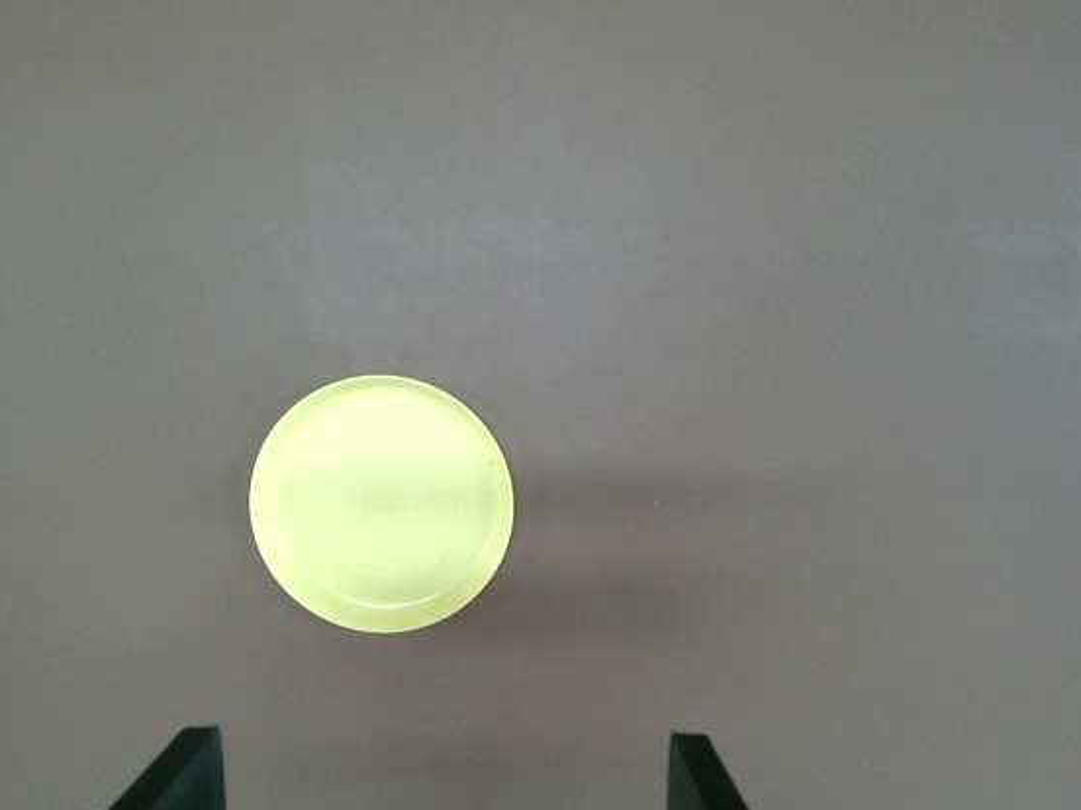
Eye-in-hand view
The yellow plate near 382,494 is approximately 7.3 inches in width.
